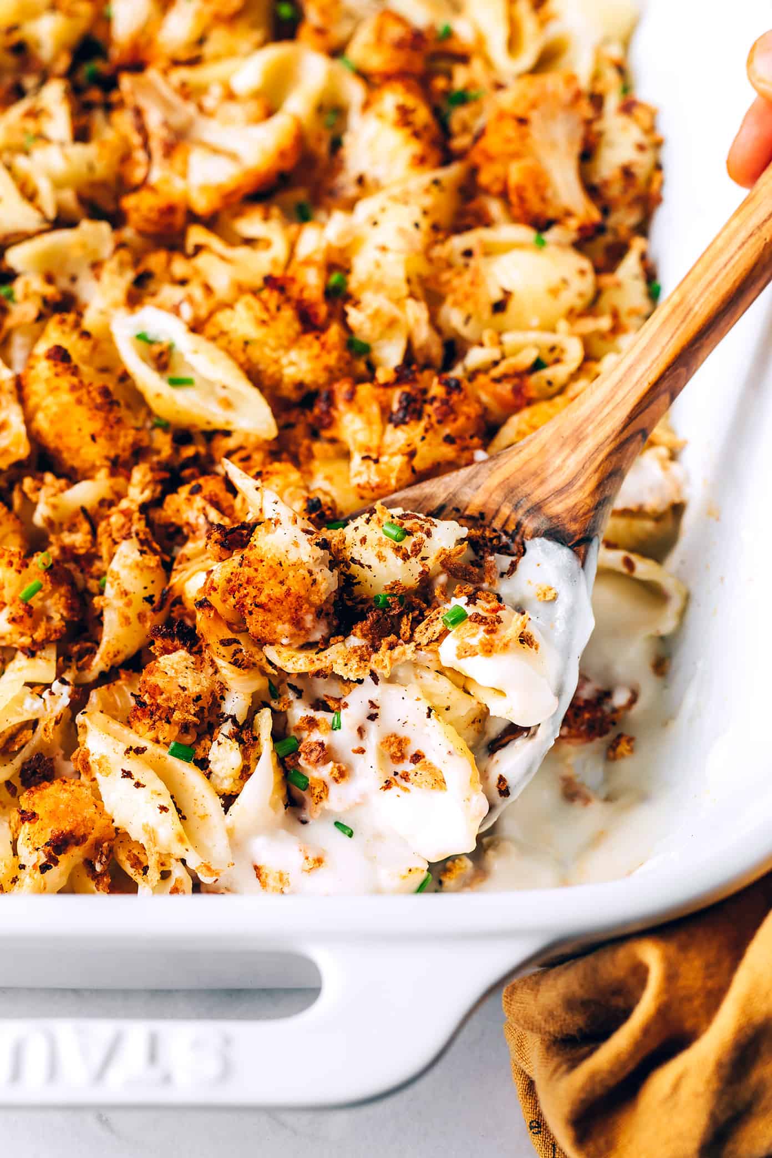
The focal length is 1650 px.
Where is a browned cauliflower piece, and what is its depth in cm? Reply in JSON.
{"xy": [76, 403], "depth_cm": 33.7}
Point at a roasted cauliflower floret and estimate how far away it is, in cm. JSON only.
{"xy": [201, 155], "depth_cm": 37.2}
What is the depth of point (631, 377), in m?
0.319
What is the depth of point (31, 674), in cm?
31.4
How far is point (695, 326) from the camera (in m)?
0.317
